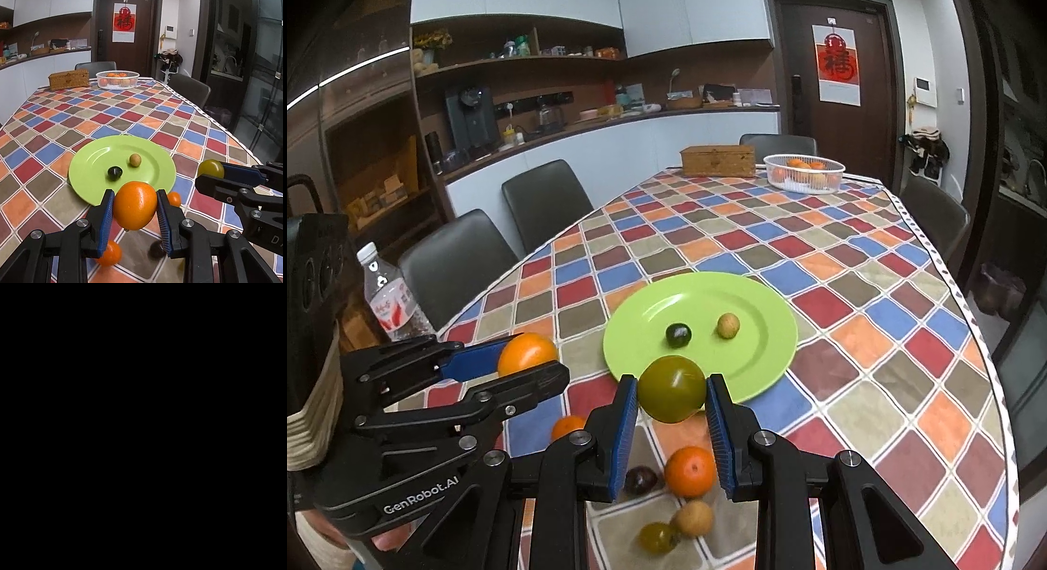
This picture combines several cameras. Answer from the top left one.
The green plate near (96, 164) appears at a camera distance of 330mm.
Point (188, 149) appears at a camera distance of 415mm.
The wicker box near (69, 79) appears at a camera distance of 829mm.
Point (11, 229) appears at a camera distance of 173mm.
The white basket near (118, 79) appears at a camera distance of 832mm.
